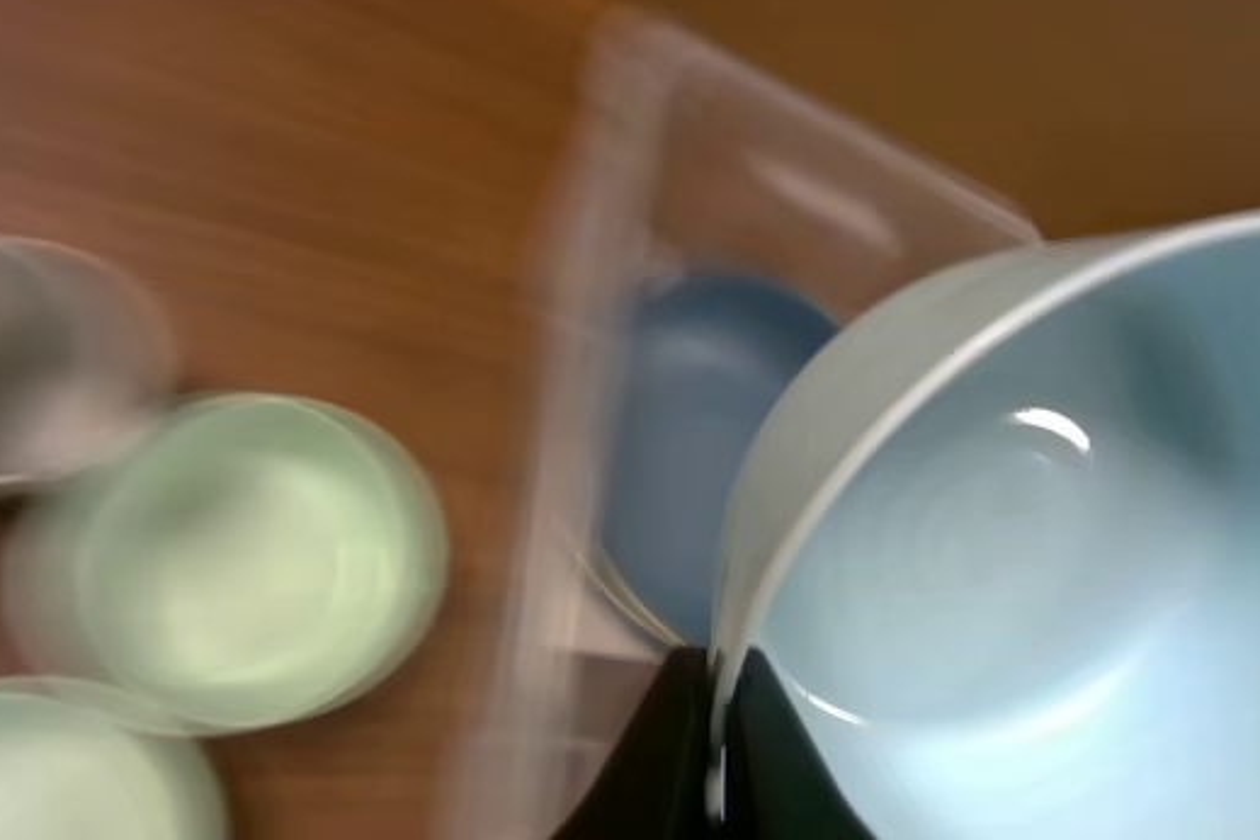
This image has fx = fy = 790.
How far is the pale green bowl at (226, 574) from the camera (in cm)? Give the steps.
Physical size ~ 12.1 cm
Opposite edges: (142, 446), (328, 707)
Size in pixels = sqrt((328 - 142)**2 + (707 - 446)**2) = 320 px
Depth = focal length * physical size / size in pixels = 790 * 12.1 / 320 = 29.9 cm
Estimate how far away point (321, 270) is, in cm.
36.8
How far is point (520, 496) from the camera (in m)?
0.385
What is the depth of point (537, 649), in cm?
36.9
